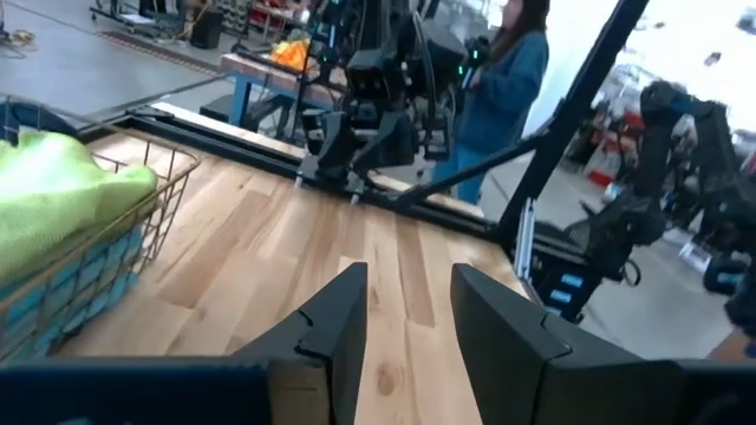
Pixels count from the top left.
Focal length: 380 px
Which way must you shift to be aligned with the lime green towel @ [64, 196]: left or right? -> left
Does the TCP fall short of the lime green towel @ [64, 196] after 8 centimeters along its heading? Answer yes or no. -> Yes.
